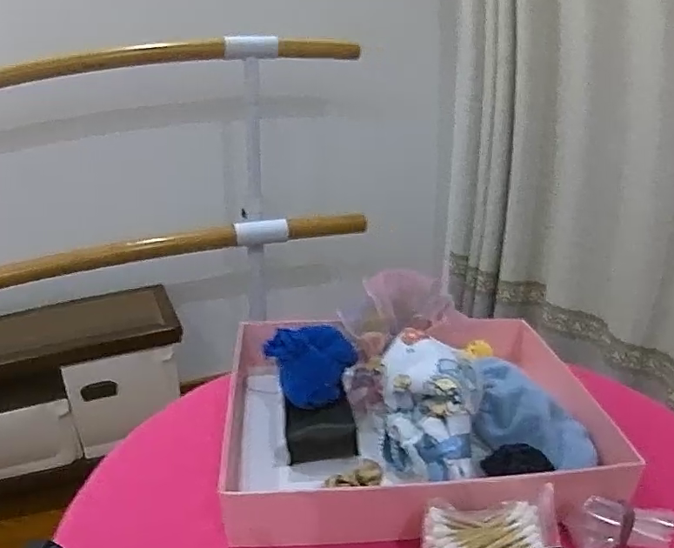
**Question:** Measure how far the dark scrunchie at (517, 460) and pixel (586, 250) are from each other. In inches, please. A rough figure will do.
**Answer:** 48 in.

**Question:** Hey, which is nearer the camera, the dark scrunchie at (517, 460) or pixel (331, 385)?
**Answer:** The dark scrunchie at (517, 460).

**Question:** Compute the depth of the light-blue cloth at (532, 416) in camera coordinates. In inches, please. A rough figure will do.
**Answer:** 16 in.

**Question:** Can you tell how much farther the camera is from pixel (9, 502) than from the pink box at (317, 512)? In inches, please. A rough figure will do.
**Answer:** 40 in.

**Question:** What distance is the low cabinet at (4, 385) from the camera at? In inches, please. A rough figure will do.
**Answer:** 49 in.

**Question:** How far does the low cabinet at (4, 385) sit from the pink box at (317, 512)? In inches, please. A rough figure will do.
**Answer:** 50 in.

**Question:** Checking: how far is the black block at (324, 439) from my camera right now? In inches, please. A rough figure will do.
**Answer:** 16 in.

